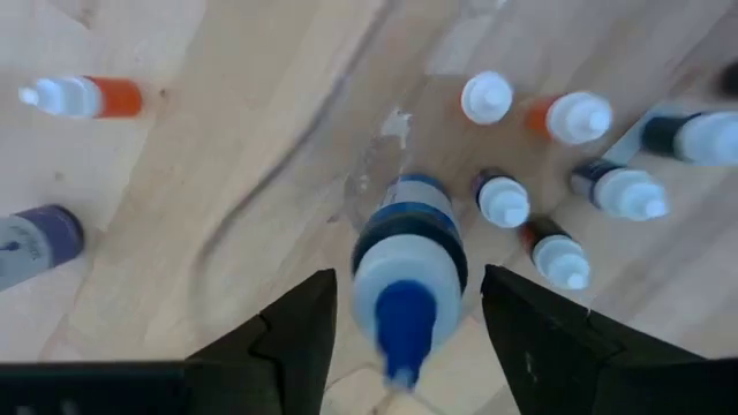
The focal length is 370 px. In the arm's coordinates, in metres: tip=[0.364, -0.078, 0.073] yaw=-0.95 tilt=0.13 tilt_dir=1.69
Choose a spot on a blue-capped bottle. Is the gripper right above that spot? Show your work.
Blue-capped bottle: pixel (408, 266)
Spot straight below the gripper: (406, 276)
Offset right in the image ≈ 0.001 m
Offset up in the image ≈ 0.004 m
Image right, in the arm's axes = (cos(yaw), sin(yaw)) = (cos(-0.95), sin(-0.95)) = (0.582, -0.813)
Image up, in the arm's axes = (-sin(yaw), cos(yaw)) = (0.813, 0.582)
Move = offset right × image right + offset up × image up = 0.001 × (0.582, -0.813) + 0.004 × (0.813, 0.582) = (0.004, 0.002) m
Goal = tip + move = (0.364, -0.078) + (0.004, 0.002) = (0.368, -0.076) m
Length of the move = √(0.004² + 0.002²) = 0.004 m
Lined up (within 0.02 m)? 0.004 < 0.02, so yes
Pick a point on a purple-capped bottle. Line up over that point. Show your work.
Purple-capped bottle: pixel (42, 235)
Spot straight below the gripper: (406, 276)
Offset right in the image ≈ -0.194 m
Offset up in the image ≈ -0.016 m, after correcting for the viewing angle (in raw pixels, the point is above the landing spot)
Image right, in the arm's axes = (cos(yaw), sin(yaw)) = (cos(-0.95), sin(-0.95)) = (0.582, -0.813)
Image up, in the arm's axes = (-sin(yaw), cos(yaw)) = (0.813, 0.582)
Move = offset right × image right + offset up × image up = -0.194 × (0.582, -0.813) + (-0.016) × (0.813, 0.582) = (-0.126, 0.148) m
Goal = tip + move = (0.364, -0.078) + (-0.126, 0.148) = (0.238, 0.070) m
Length of the move = √((-0.126)² + 0.148²) = 0.194 m
Lined up before the move (within 0.02 m)? 0.194 ≥ 0.02, so no
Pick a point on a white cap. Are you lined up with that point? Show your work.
White cap: pixel (488, 90)
Spot straight below the gripper: (406, 276)
Offset right in the image ≈ 0.028 m
Offset up in the image ≈ 0.053 m
Image right, in the arm's axes = (cos(yaw), sin(yaw)) = (cos(-0.95), sin(-0.95)) = (0.582, -0.813)
Image up, in the arm's axes = (-sin(yaw), cos(yaw)) = (0.813, 0.582)
Move = offset right × image right + offset up × image up = 0.028 × (0.582, -0.813) + 0.053 × (0.813, 0.582) = (0.059, 0.008) m
Goal = tip + move = (0.364, -0.078) + (0.059, 0.008) = (0.423, -0.070) m
Length of the move = √(0.059² + 0.008²) = 0.060 m
Lined up (within 0.02 m)? 0.060 ≥ 0.02, so no
